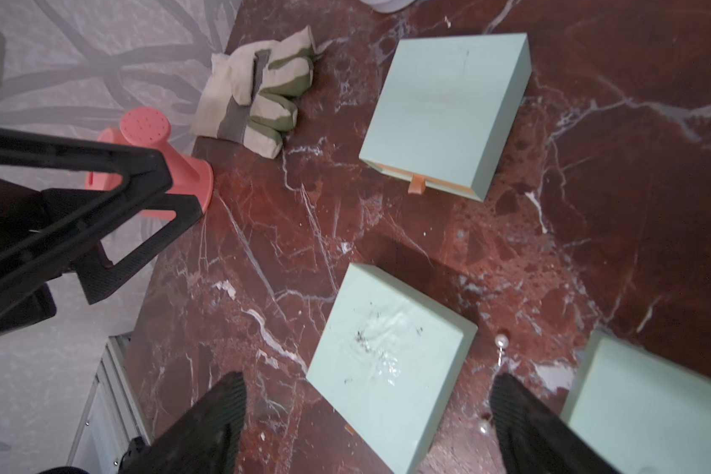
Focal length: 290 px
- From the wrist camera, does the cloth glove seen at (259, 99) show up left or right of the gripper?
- left
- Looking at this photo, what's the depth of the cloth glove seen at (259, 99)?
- 0.364 m
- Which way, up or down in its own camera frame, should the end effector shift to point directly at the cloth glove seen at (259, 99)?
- up
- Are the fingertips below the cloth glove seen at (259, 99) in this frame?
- yes
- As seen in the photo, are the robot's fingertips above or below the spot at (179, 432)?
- above
